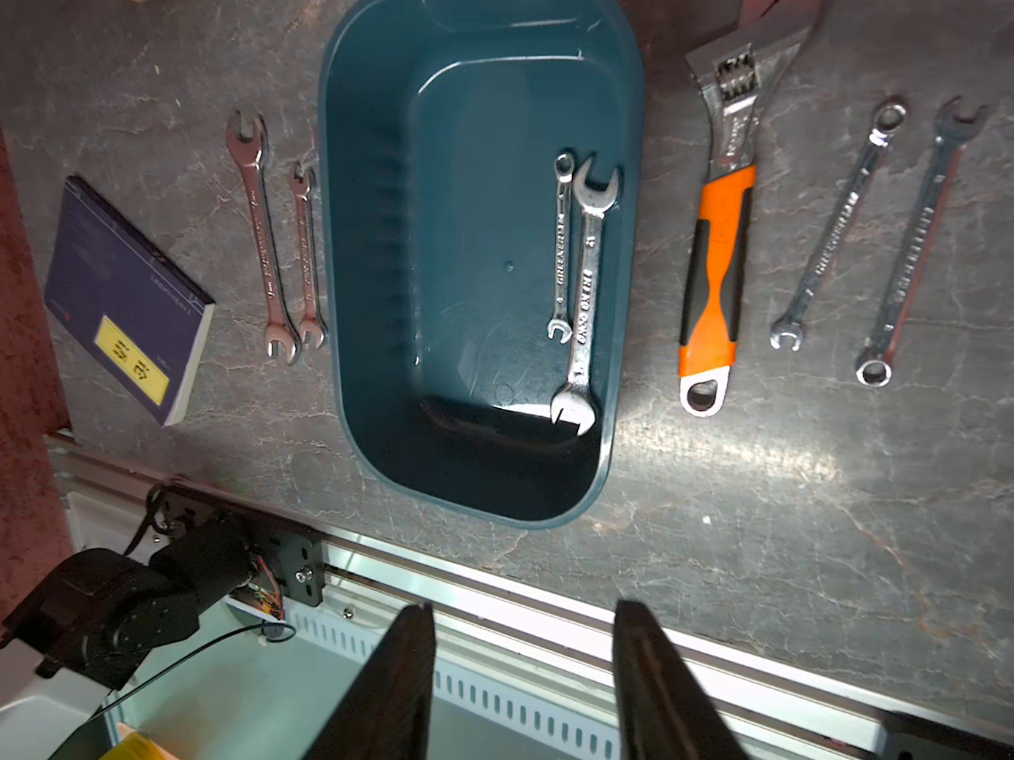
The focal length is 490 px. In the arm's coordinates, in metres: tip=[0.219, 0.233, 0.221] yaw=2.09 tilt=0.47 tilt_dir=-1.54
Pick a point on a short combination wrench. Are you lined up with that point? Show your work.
Short combination wrench: at (313, 328)
Spot straight below the gripper: (672, 364)
Gap right in the picture ≈ -0.266 m
Gap up in the picture ≈ -0.001 m
Picture right, in the arm's axes = (cos(yaw), sin(yaw)) = (cos(2.09), sin(2.09)) = (-0.496, 0.868)
Picture up, in the arm's axes = (-sin(yaw), cos(yaw)) = (-0.868, -0.496)
Move = gap right × picture right + gap up × picture up = -0.266 × (-0.496, 0.868) + (-0.001) × (-0.868, -0.496) = (0.133, -0.230) m
Goal = tip + move = (0.219, 0.233) + (0.133, -0.230) = (0.352, 0.003) m
Distance to move = √(0.133² + (-0.230)²) = 0.266 m
Lined up (within 0.02 m)? 0.266 ≥ 0.02, so no
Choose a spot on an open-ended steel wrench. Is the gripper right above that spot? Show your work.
Open-ended steel wrench: at (245, 148)
Spot straight below the gripper: (672, 364)
Gap right in the picture ≈ -0.313 m
Gap up in the picture ≈ 0.121 m
Picture right, in the arm's axes = (cos(yaw), sin(yaw)) = (cos(2.09), sin(2.09)) = (-0.496, 0.868)
Picture up, in the arm's axes = (-sin(yaw), cos(yaw)) = (-0.868, -0.496)
Move = gap right × picture right + gap up × picture up = -0.313 × (-0.496, 0.868) + 0.121 × (-0.868, -0.496) = (0.050, -0.332) m
Goal = tip + move = (0.219, 0.233) + (0.050, -0.332) = (0.269, -0.099) m
Distance to move = √(0.050² + (-0.332)²) = 0.336 m
Lined up (within 0.02 m)? 0.336 ≥ 0.02, so no
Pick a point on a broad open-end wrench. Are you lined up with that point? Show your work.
Broad open-end wrench: at (956, 130)
Spot straight below the gripper: (672, 364)
Gap right in the picture ≈ 0.108 m
Gap up in the picture ≈ 0.109 m
Picture right, in the arm's axes = (cos(yaw), sin(yaw)) = (cos(2.09), sin(2.09)) = (-0.496, 0.868)
Picture up, in the arm's axes = (-sin(yaw), cos(yaw)) = (-0.868, -0.496)
Move = gap right × picture right + gap up × picture up = 0.108 × (-0.496, 0.868) + 0.109 × (-0.868, -0.496) = (-0.148, 0.040) m
Goal = tip + move = (0.219, 0.233) + (-0.148, 0.040) = (0.071, 0.273) m
Distance to move = √((-0.148)² + 0.040²) = 0.153 m
Lined up (within 0.02 m)? 0.153 ≥ 0.02, so no
